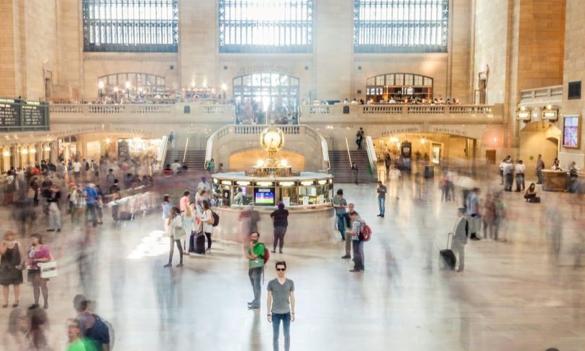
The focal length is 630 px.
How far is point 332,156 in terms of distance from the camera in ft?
115

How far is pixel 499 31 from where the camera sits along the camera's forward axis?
1596 inches

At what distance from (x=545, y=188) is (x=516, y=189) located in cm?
136

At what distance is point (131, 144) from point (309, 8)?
666 inches

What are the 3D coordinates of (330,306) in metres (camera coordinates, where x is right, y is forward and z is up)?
(0.66, 10.93, -2.27)

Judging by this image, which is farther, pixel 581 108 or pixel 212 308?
pixel 581 108

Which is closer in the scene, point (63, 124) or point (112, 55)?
point (63, 124)

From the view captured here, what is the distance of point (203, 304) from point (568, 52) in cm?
2678

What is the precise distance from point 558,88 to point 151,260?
86.2ft

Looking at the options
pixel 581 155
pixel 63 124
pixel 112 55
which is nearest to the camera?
pixel 581 155

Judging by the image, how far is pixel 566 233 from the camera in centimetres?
1848

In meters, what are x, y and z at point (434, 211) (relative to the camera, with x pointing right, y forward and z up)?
(5.03, 22.43, -1.28)

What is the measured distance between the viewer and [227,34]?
47635mm

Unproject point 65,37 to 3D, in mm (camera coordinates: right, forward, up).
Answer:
(-17027, 46800, 10350)

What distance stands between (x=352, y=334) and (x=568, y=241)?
402 inches

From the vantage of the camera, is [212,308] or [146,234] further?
[146,234]

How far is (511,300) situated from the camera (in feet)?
37.6

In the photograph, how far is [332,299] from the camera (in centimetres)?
1136

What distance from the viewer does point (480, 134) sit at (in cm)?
4001

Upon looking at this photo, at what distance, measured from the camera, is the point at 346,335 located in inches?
373

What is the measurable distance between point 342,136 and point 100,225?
67.7ft

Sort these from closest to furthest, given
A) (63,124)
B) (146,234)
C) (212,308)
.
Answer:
(212,308) → (146,234) → (63,124)

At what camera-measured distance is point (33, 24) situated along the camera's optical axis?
4062 cm
